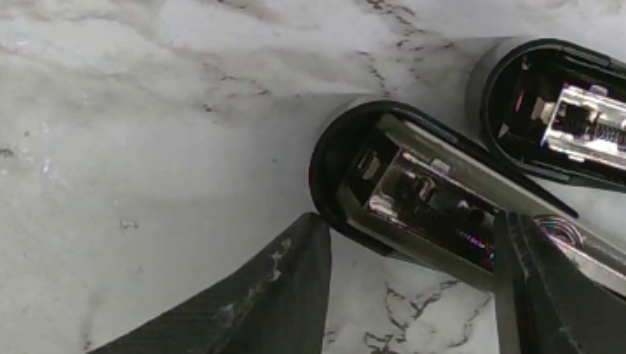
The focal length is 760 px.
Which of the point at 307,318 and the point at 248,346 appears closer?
the point at 248,346

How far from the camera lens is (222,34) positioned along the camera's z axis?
15.8cm

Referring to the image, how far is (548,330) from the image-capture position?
0.280 feet

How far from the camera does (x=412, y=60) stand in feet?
0.53

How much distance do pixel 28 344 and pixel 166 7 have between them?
0.08m

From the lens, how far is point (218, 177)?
6.56 inches

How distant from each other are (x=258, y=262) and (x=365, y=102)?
51mm

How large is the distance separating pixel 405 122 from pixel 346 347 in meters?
0.06

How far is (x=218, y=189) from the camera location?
0.17m

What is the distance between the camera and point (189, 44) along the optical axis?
15.8 centimetres

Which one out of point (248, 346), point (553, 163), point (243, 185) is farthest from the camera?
point (243, 185)

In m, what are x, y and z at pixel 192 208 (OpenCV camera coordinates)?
(-0.025, 0.006, 0.168)

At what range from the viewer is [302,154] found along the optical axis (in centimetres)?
16.7

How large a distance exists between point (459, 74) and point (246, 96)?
0.05m

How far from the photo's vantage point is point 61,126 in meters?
0.16

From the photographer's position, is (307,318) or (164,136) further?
(164,136)

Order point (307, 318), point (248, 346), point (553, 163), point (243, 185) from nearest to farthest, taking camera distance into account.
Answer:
1. point (248, 346)
2. point (307, 318)
3. point (553, 163)
4. point (243, 185)

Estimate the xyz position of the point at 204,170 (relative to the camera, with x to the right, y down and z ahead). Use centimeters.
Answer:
(-2.2, -0.2, 16.6)

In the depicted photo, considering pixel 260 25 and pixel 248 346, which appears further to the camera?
pixel 260 25

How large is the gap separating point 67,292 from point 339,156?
6.4cm

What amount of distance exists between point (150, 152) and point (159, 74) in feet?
0.05

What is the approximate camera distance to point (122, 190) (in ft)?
0.54

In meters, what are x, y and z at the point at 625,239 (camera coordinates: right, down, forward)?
(0.078, 0.016, 0.180)
